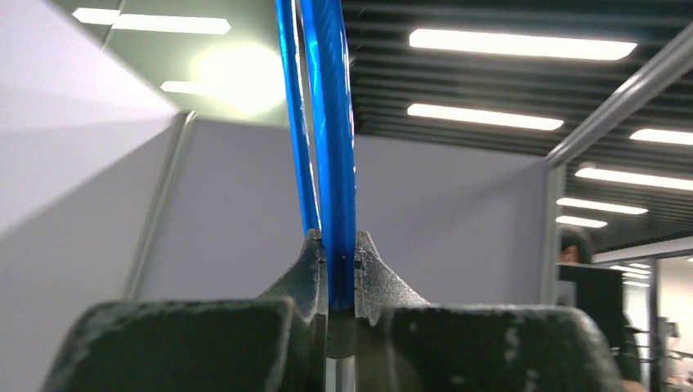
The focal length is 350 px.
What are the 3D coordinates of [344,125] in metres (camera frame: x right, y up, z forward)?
(-0.001, 0.021, 0.106)

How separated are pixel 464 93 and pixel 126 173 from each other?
247.1 cm

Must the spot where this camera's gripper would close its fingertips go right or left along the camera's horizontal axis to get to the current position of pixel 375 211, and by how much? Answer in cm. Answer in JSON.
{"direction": "right", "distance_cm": 6.9}

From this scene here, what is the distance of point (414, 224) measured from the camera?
0.875 meters

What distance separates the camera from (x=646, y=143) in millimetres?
2978

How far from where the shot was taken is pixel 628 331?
840 mm

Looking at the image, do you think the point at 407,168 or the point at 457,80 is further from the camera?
the point at 457,80

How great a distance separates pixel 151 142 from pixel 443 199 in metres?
0.779

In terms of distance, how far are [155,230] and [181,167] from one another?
191mm

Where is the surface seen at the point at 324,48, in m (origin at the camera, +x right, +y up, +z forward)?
(-0.007, 0.042, 0.099)

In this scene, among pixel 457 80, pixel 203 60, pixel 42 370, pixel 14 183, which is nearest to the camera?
pixel 14 183

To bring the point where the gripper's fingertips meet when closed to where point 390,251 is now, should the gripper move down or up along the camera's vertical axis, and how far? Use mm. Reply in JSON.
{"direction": "down", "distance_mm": 116}

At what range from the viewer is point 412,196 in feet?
2.925

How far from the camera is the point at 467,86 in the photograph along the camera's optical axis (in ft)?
8.657

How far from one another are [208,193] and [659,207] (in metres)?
4.672

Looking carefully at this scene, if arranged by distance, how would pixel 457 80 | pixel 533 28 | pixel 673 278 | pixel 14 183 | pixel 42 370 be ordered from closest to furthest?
1. pixel 14 183
2. pixel 42 370
3. pixel 533 28
4. pixel 457 80
5. pixel 673 278

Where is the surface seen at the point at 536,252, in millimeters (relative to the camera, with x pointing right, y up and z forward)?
(441, -133, 823)

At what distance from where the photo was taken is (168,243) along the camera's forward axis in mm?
959

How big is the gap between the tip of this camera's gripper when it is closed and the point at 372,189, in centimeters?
76.3

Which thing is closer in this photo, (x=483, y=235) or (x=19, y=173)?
(x=19, y=173)

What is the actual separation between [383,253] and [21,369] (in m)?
0.785

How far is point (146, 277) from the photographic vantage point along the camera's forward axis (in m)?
0.946

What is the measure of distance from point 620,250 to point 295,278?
221.39 inches

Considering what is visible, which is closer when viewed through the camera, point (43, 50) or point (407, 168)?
point (43, 50)

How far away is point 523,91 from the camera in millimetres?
2510

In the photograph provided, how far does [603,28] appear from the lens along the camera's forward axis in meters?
1.982

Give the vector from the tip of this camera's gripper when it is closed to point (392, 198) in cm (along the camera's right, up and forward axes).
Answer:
(11.2, 1.5, 74.8)
